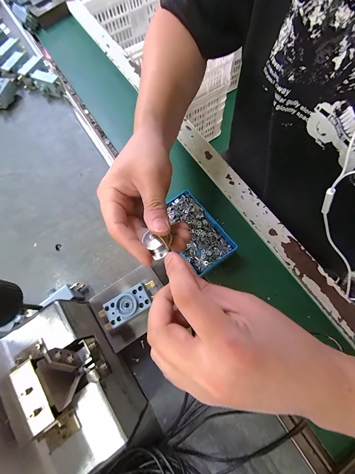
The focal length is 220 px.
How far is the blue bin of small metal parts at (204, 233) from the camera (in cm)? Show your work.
Opposite edges: (167, 202), (219, 263)
Actual span ≈ 11.6 cm
Apparent span = √((219 - 167)² + (263 - 202)²) = 80 px
Distance = focal length × actual span / apparent span = 220 × 11.6 / 80 = 31.9 cm
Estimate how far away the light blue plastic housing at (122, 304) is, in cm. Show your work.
Opposite edges: (100, 317), (153, 283)
Actual span ≈ 6.8 cm
Apparent span = √((153 - 100)² + (317 - 283)²) = 63 px
Distance = focal length × actual span / apparent span = 220 × 6.8 / 63 = 23.7 cm
